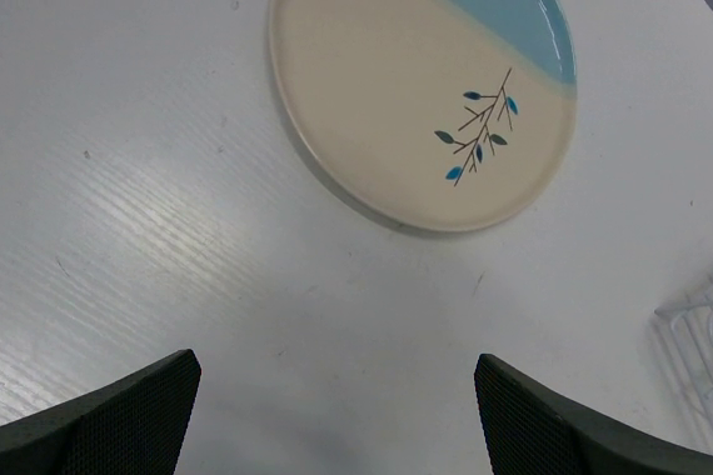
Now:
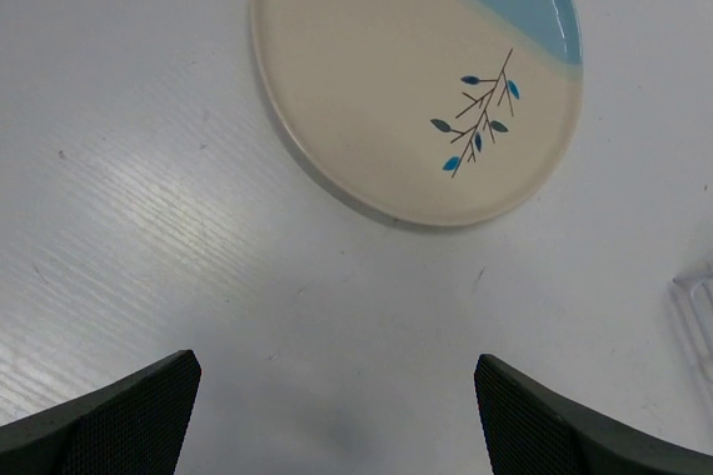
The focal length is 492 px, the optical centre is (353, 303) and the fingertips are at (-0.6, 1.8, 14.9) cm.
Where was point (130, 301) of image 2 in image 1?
[147, 296]
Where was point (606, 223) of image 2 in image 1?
[596, 239]
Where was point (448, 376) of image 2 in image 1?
[445, 381]
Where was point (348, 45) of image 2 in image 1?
[358, 59]
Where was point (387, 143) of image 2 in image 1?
[393, 151]
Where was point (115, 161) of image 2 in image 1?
[137, 162]
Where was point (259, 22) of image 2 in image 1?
[276, 35]
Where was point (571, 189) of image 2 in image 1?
[565, 202]
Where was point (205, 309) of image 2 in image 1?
[218, 305]
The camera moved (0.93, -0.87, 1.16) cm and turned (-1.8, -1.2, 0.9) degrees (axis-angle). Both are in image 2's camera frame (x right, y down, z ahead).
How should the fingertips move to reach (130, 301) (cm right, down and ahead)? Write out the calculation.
In image 1: (147, 296)
Lens distortion: small
Corrected for the turn = (147, 296) rotated by (1.8, 1.2, -0.9) degrees = (159, 284)
Shift in x = 159 - 130 = 29 px
Pixels from centre = 159 - 353 = -194 px
Depth = (focal length × move right - pixels from centre × move ahead) / shift = (492 × 0.93 - (-194) × 1.16) / 29 = (457.56 - (-225.04)) / 29 = 682.6 / 29 = 23.5 cm
Right of the camera = (x - centre x) × depth / focal length = (130 - 353) × 23.5 / 492 = -10.7 cm
Down from the camera = (y - centre y) × depth / focal length = (301 - 303) × 23.5 / 492 = -0.1 cm
From the fingertips = (right, down, depth) - fingertips = (-10.7, -0.1, 23.5) - (-0.6, 1.8, 14.9) = (-10.1, -1.9, 8.6) cm
Between the fingers? no
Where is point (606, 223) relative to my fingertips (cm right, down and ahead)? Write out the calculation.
In image 1: (596, 239)
Lens distortion: too large to triangulate
Estimated depth ≈ 32.6 cm
Right of the camera ≈ 16.9 cm
Down from the camera ≈ -5.4 cm
From the fingertips = (right, down, depth) - fingertips = (16.9, -5.4, 32.6) - (-0.6, 1.8, 14.9) = (17.5, -7.2, 17.7) cm
Between the fingers? no
